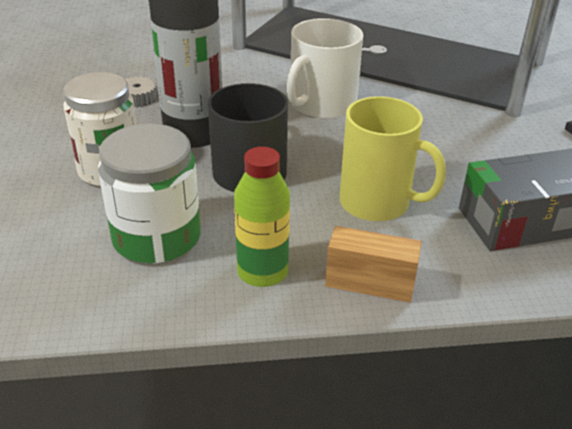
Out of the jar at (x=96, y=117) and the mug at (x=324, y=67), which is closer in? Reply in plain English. It's the jar.
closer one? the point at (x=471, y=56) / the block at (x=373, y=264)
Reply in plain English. The block at (x=373, y=264), by the look of it.
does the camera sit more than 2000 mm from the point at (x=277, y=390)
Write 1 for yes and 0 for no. 0
